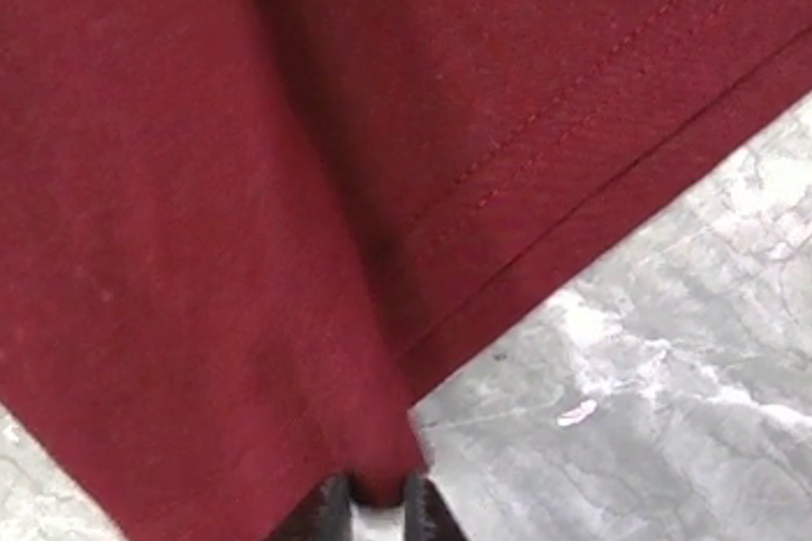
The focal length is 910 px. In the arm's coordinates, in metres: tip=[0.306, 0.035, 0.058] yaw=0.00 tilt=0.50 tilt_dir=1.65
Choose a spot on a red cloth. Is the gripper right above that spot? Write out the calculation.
Red cloth: at (216, 135)
Going straight down, the gripper lands at: (393, 398)
Error right in the picture: about -0.034 m
Error up in the picture: about 0.053 m
Picture right, in the arm's axes = (cos(yaw), sin(yaw)) = (cos(0.00), sin(0.00)) = (1.000, 0.000)
Picture up, in the arm's axes = (-sin(yaw), cos(yaw)) = (0.000, 1.000)
Move = error right * picture right + error up * picture up = -0.034 * (1.000, 0.000) + 0.053 * (0.000, 1.000) = (-0.034, 0.053) m
Goal = tip + move = (0.306, 0.035) + (-0.034, 0.053) = (0.272, 0.088) m
Length of the move = sqrt((-0.034)^2 + 0.053^2) = 0.063 m
Lined up (within 0.02 m)? 0.063 >= 0.02, so no
